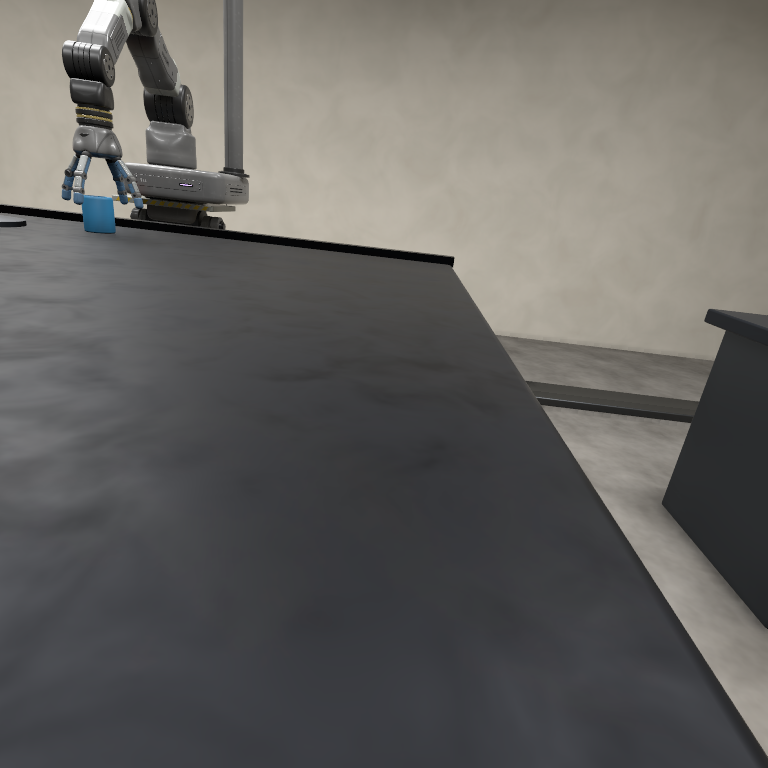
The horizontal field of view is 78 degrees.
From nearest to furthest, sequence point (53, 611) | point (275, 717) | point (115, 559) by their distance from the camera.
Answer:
point (275, 717), point (53, 611), point (115, 559)

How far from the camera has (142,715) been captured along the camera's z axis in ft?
0.359

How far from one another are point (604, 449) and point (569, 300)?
7.164ft

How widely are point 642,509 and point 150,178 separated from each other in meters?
1.992

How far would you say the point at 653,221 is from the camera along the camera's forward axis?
3862mm

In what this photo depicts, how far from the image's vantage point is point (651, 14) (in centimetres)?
338.8

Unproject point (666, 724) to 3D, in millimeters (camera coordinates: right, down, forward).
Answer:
(72, 87, 121)

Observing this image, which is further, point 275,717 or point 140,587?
point 140,587

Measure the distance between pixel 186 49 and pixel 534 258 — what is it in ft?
10.472

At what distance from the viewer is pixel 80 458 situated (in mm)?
204

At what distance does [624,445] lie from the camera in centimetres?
235.0

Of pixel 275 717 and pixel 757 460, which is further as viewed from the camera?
pixel 757 460

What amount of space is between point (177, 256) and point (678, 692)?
2.704 ft

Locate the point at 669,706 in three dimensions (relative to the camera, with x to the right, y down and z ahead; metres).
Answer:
(0.076, 0.085, 0.125)

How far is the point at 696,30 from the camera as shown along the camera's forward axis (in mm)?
3405

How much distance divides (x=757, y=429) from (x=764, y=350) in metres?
0.241

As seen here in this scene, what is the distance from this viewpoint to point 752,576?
54.29 inches

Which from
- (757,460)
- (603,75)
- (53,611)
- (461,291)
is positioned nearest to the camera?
(53,611)

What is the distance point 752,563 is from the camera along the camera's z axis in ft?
4.543

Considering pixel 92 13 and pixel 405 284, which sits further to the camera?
pixel 92 13

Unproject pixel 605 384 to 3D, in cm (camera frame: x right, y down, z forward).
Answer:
(151.7, 0.3, 324.3)

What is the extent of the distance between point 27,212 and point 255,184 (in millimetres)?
3092

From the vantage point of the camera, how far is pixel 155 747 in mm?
103
